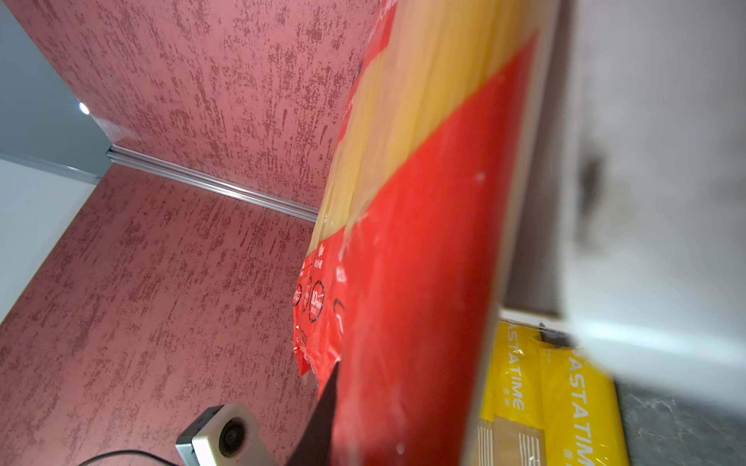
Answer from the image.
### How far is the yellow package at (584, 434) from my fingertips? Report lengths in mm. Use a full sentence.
The yellow package at (584, 434) lies roughly 351mm from the fingertips.

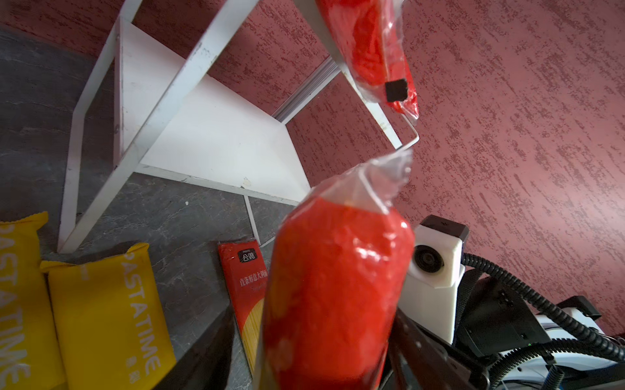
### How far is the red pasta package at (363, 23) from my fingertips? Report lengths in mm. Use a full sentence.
The red pasta package at (363, 23) lies roughly 124mm from the fingertips.

